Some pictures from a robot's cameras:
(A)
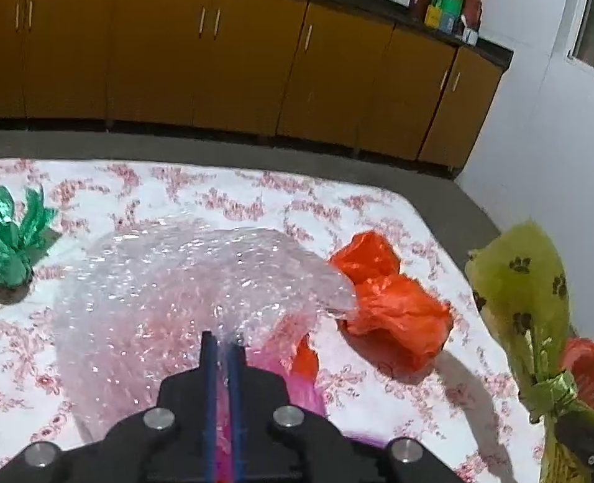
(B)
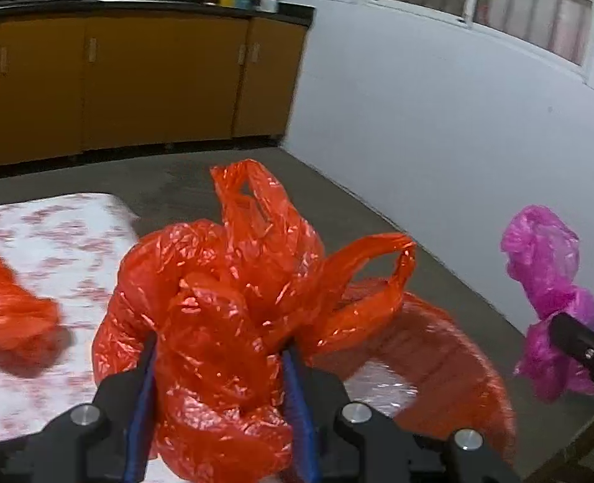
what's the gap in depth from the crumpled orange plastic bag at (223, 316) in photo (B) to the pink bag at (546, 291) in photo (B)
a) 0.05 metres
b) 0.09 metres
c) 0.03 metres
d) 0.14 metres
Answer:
b)
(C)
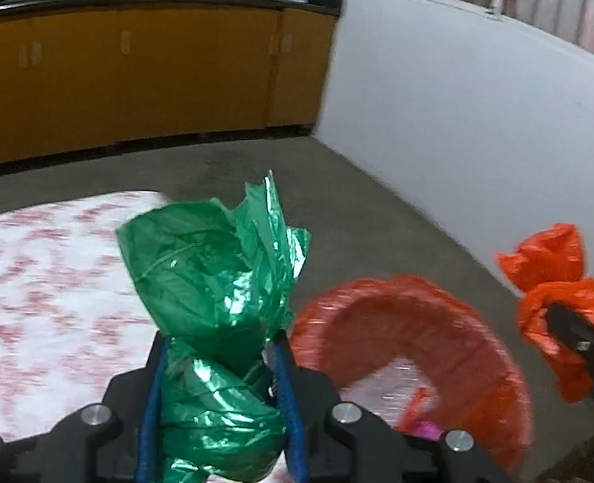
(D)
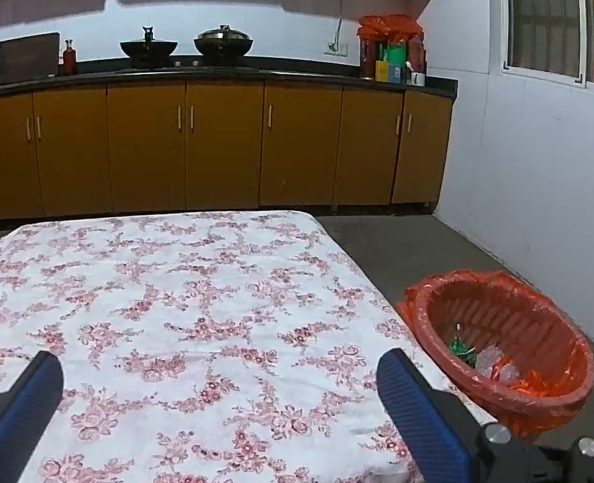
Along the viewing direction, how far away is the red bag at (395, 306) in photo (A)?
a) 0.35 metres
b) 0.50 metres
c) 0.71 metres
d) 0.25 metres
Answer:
d)
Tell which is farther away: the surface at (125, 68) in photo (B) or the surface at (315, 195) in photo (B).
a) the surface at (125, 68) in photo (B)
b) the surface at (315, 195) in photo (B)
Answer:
b)
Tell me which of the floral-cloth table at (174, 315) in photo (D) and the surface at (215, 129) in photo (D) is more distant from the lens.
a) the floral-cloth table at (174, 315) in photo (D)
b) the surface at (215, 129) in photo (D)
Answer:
b)
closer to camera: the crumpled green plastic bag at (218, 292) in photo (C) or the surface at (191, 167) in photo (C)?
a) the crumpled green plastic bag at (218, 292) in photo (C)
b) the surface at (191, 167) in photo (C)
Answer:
a)
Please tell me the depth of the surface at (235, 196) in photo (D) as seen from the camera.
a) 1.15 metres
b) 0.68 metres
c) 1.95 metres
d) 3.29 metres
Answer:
c)
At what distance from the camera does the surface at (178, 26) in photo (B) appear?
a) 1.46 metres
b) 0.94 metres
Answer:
a)
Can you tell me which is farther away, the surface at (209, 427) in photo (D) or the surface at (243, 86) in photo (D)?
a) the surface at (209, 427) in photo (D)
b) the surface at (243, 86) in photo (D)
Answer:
b)
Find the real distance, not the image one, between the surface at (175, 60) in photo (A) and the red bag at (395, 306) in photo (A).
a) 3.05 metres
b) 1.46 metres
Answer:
b)
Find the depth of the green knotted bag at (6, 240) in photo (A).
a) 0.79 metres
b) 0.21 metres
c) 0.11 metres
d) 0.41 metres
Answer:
b)
